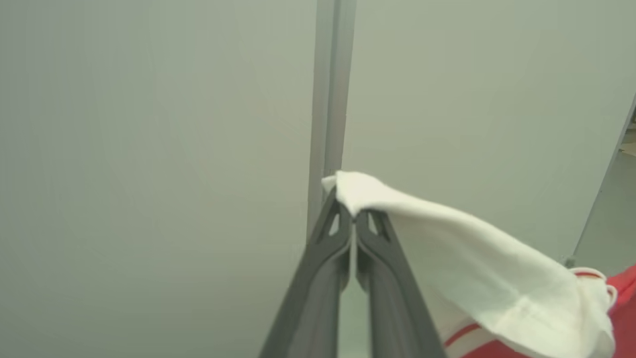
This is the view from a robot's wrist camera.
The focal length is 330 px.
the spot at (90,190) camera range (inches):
21.1
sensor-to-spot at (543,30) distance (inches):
29.0
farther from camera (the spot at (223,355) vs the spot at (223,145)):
spot at (223,355)
